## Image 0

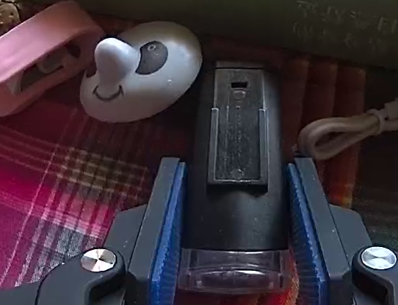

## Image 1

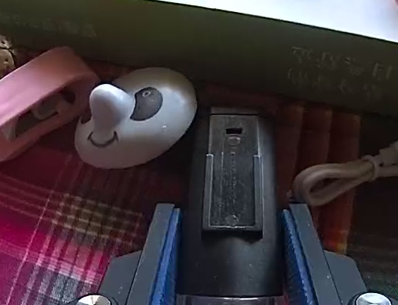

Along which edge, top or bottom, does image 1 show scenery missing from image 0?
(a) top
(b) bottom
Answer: (a) top
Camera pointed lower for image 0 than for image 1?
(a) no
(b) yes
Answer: (b) yes
